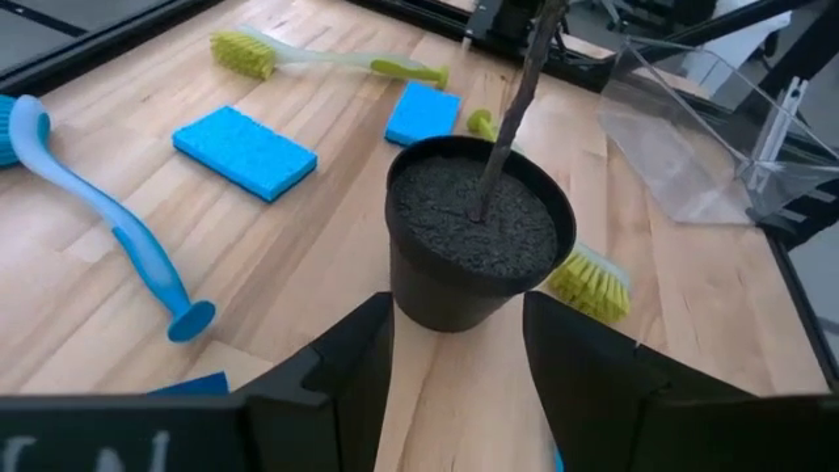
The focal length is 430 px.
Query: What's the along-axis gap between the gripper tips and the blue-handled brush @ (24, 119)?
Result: 22.0 centimeters
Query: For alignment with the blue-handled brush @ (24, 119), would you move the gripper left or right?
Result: left
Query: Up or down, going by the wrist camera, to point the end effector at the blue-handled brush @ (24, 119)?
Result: up
